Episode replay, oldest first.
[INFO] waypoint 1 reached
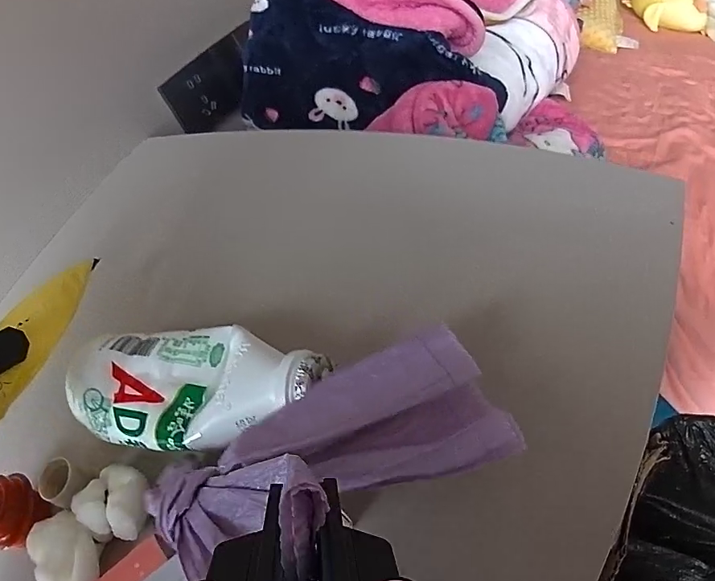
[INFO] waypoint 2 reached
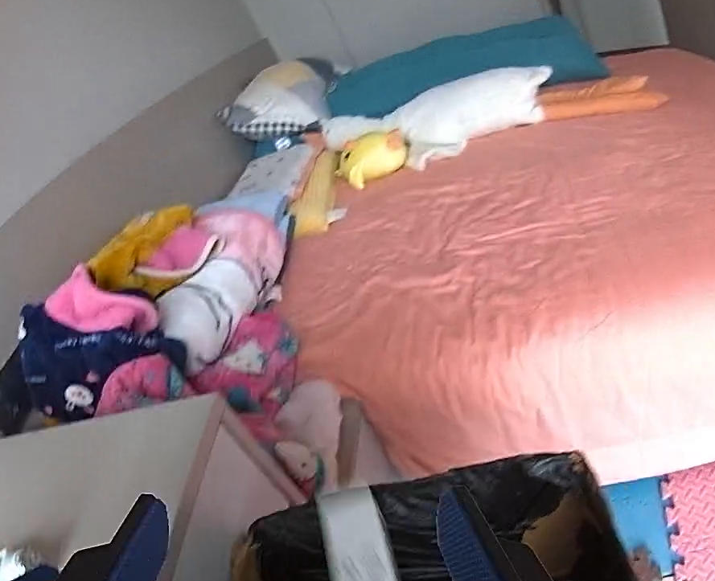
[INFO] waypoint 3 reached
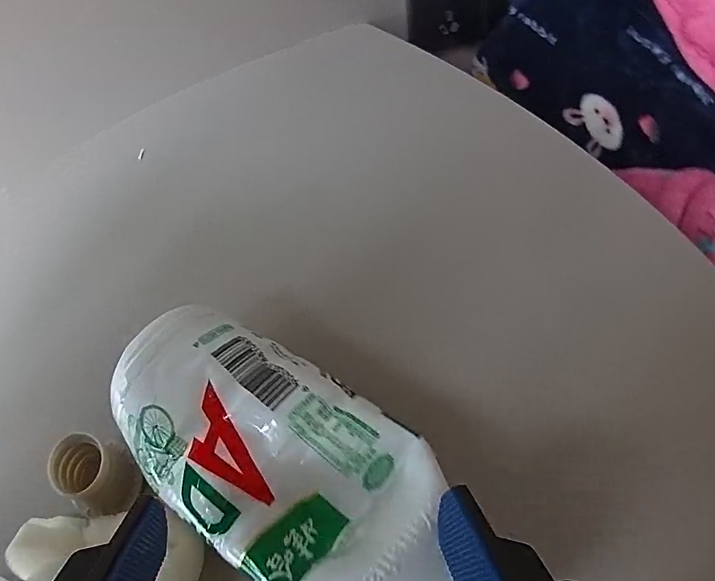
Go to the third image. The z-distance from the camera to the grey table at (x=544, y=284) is 20.4 cm.
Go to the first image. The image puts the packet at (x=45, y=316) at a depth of 21.7 cm.
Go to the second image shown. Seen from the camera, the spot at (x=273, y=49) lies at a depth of 257.5 cm.
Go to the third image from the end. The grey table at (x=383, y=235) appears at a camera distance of 27.1 cm.
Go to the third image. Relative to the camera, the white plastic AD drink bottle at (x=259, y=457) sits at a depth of 13.3 cm.
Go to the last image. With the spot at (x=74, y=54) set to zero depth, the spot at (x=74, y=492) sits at -12.6 cm.
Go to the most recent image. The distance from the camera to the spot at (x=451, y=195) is 23.8 cm.
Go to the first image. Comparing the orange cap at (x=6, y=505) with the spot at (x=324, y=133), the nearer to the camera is the orange cap at (x=6, y=505).
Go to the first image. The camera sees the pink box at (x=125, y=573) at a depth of 16.0 cm.
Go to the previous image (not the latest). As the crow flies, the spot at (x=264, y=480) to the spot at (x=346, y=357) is 38.5 cm.
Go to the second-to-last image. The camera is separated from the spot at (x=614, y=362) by 72.5 cm.
